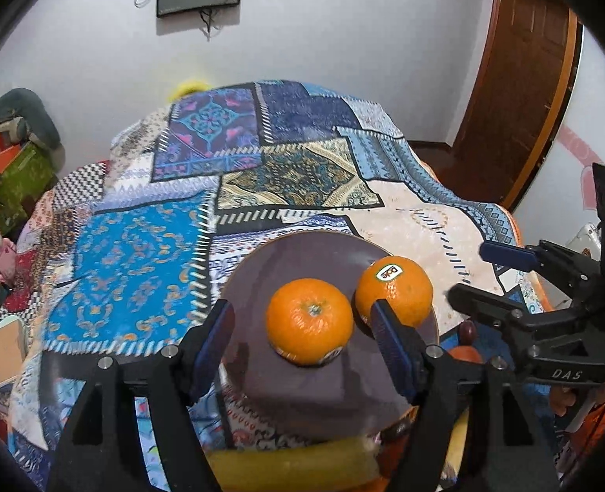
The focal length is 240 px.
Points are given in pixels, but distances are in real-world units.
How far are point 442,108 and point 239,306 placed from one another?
2.224 meters

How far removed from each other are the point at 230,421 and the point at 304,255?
0.166m

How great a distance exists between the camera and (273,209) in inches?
12.15

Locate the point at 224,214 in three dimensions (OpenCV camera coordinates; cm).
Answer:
(-9.8, -3.9, 29.2)

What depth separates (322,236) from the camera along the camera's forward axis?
0.827 feet

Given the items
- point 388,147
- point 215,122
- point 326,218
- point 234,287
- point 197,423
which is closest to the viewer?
point 197,423

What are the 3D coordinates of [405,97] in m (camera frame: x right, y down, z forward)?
(0.762, -1.091, 1.411)

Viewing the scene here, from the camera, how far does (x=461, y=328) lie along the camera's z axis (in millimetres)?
206

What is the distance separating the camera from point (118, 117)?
0.878 m

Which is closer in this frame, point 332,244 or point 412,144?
point 332,244

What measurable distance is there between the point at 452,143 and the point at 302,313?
95.11 inches

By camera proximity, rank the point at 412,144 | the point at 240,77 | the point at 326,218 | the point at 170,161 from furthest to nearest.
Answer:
the point at 412,144
the point at 240,77
the point at 170,161
the point at 326,218

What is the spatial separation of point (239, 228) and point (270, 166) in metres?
0.152

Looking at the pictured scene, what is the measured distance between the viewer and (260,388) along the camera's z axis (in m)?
0.150

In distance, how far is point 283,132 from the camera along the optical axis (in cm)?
42.9

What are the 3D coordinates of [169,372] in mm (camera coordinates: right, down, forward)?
(-42, 41, 61)

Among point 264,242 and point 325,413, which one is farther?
point 264,242

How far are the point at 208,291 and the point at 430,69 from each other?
1996mm

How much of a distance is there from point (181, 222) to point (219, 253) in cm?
8.7

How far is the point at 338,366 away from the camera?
0.178 meters

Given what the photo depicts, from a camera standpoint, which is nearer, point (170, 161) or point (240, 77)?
point (170, 161)

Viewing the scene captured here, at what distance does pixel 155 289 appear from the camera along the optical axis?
200 mm

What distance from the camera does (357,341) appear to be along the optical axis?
19.5 cm
